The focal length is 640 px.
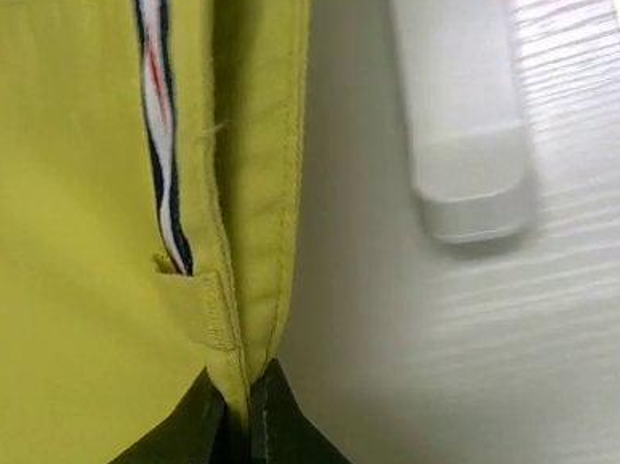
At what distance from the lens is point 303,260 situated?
0.669ft

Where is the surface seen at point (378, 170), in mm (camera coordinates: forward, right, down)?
(197, 21, -18)

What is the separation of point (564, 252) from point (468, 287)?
0.091 ft

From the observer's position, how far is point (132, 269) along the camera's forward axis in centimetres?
19.7

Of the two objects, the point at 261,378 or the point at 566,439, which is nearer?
the point at 261,378

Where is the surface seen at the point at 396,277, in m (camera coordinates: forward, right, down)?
(0.196, 0.026, 0.014)

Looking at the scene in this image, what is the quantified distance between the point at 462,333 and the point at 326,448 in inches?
4.31

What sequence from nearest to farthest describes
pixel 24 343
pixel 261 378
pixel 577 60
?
1. pixel 261 378
2. pixel 577 60
3. pixel 24 343

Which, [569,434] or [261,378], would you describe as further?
[569,434]

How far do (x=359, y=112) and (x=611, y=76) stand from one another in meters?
0.068

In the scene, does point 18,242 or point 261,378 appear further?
point 18,242

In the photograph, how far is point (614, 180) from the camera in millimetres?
178

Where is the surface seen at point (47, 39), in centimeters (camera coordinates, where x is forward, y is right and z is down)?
(21.5, -8.9, -6.5)

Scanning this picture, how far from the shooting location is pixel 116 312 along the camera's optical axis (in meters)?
0.198

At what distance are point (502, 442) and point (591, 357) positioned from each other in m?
0.036

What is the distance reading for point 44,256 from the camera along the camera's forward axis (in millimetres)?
207

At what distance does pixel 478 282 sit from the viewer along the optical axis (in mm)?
189

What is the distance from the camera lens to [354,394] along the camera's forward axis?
0.655ft

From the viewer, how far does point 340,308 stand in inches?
7.91

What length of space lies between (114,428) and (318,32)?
0.460 feet

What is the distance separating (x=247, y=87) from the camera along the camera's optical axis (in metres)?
0.143

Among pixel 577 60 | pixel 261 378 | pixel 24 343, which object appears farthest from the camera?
pixel 24 343

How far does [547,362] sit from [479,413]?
0.025m
